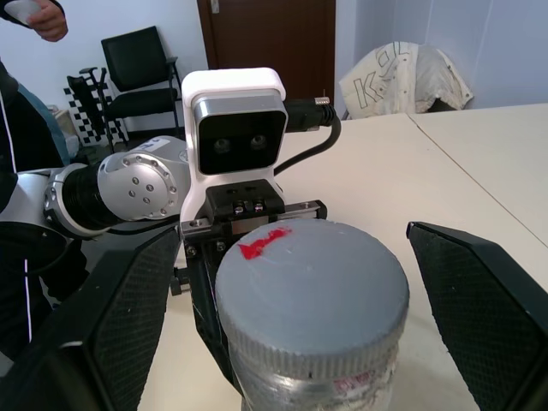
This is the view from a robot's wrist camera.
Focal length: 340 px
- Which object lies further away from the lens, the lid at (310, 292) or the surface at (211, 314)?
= surface at (211, 314)
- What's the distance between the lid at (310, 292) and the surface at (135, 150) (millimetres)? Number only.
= 211
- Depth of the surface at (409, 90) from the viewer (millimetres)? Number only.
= 1205
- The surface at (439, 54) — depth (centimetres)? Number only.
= 118.0
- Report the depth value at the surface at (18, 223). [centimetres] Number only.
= 26.1
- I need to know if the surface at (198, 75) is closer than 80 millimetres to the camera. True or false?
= false
